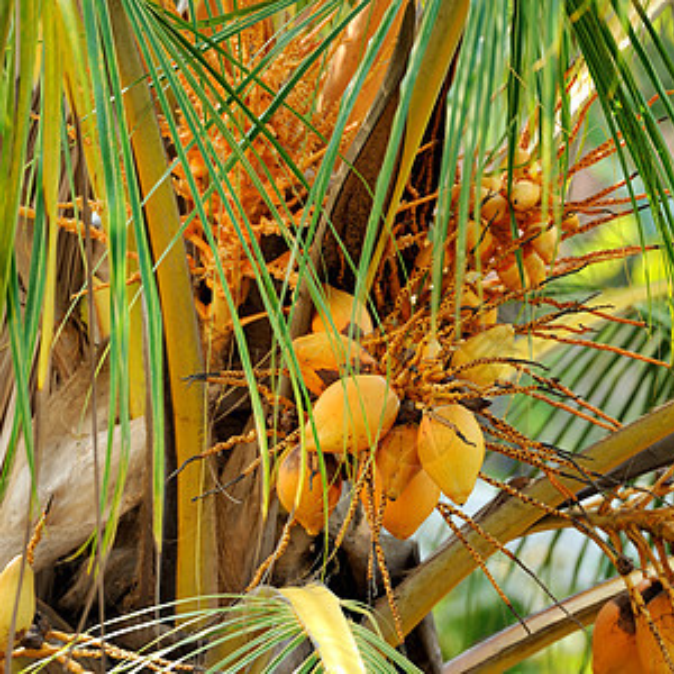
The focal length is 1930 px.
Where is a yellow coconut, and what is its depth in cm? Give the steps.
Position in the image: (452, 450)
Opposite edges: (443, 405), (461, 504)
Apparent size = √((461 − 443)² + (504 − 405)²) = 101 px
Actual size ≈ 17.0 cm
Distance from the camera = focal length × actual size ÷ apparent size = 1930 × 17.0 ÷ 101 = 324.9 cm
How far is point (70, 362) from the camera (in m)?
3.92
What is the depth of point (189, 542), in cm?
348.6
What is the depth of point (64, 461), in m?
3.83
